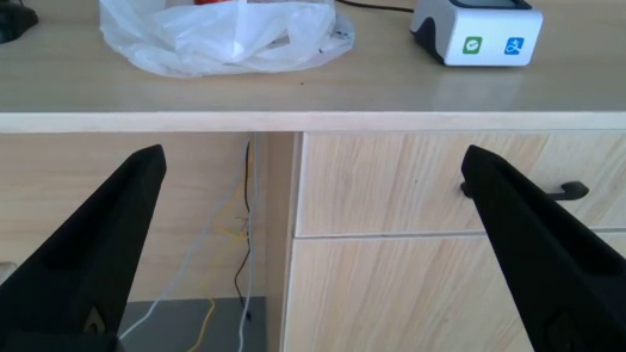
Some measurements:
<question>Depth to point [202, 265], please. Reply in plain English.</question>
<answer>Roughly 110.0 cm.</answer>
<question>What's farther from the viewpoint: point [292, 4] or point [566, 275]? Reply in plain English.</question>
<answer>Point [292, 4], by depth.</answer>
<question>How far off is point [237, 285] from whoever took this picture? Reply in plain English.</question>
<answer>About 117.0 cm from the camera.</answer>
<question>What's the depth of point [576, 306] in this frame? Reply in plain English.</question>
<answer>8.4 cm or so.</answer>
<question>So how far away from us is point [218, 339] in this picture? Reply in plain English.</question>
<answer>110.7 cm, roughly.</answer>
